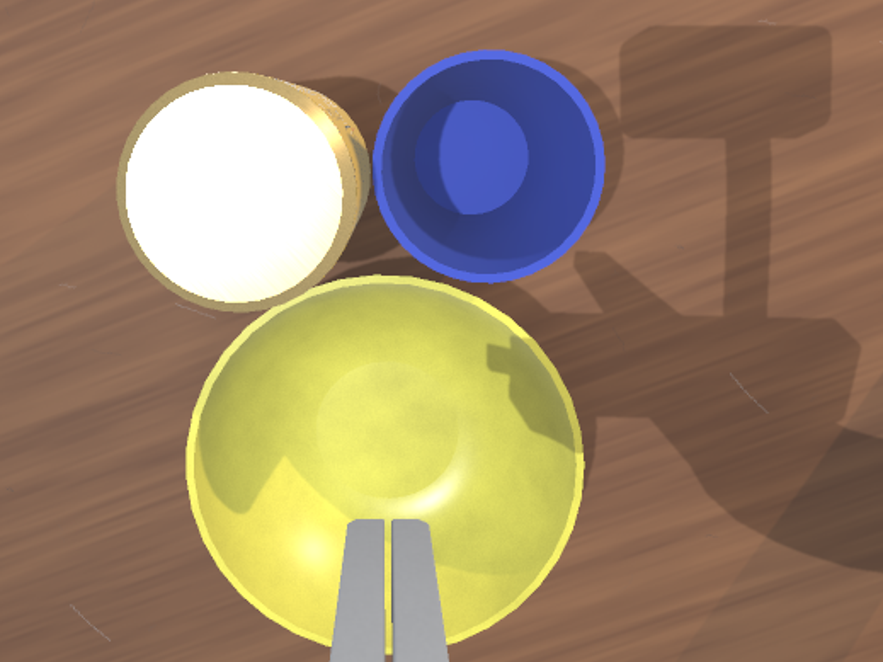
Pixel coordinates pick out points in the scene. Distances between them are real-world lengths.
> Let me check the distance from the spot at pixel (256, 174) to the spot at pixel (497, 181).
135mm
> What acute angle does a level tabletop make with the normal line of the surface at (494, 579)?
26°
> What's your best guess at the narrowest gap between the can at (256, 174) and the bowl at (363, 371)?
6mm
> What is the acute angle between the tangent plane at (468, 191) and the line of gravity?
90°
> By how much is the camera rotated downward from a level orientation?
76°
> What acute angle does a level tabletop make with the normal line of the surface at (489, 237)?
8°
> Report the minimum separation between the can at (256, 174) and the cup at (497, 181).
4mm
